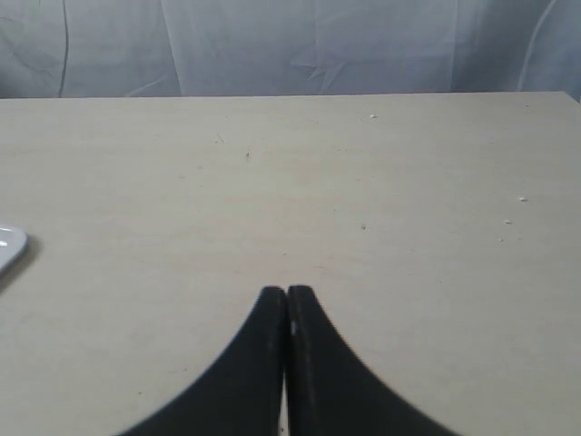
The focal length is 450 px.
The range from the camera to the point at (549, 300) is 33.9 centimeters.
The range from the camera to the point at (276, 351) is 8.5 centimeters.
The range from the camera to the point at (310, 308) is 10.2 centimeters.
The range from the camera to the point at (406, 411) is 6.6 centimeters.
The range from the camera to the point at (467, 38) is 71.3 centimeters.
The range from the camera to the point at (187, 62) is 77.3 centimeters.
